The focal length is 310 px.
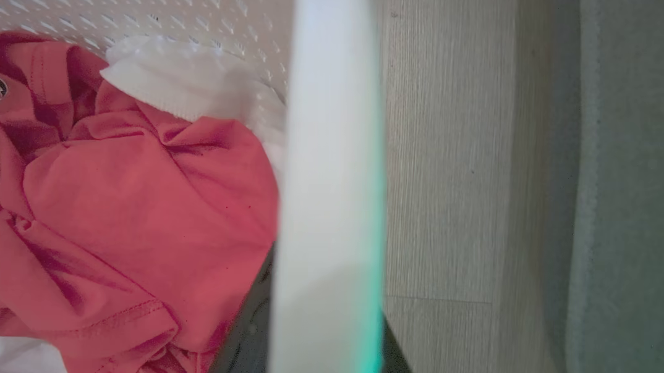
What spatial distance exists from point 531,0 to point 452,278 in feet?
0.843

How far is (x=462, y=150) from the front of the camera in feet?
0.928

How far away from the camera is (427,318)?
0.280 metres

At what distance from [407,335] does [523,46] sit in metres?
0.278

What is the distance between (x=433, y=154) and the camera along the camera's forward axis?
284mm

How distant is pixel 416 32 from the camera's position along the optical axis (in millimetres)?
288

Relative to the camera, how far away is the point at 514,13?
0.926 ft

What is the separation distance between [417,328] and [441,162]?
151 mm

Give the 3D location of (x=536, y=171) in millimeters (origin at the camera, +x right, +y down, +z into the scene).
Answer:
(176, -13, 275)

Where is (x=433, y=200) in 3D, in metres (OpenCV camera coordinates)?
(0.091, 0.012, 0.283)

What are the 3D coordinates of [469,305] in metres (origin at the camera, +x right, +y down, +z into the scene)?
(0.120, 0.104, 0.277)

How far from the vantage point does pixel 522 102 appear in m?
0.279

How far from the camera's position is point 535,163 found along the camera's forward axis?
27.5cm

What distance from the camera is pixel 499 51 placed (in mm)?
283

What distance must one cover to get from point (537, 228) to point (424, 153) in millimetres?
114

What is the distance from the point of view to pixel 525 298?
27.4 cm

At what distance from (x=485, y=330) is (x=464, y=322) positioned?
0.018m

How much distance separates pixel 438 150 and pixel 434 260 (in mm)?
99
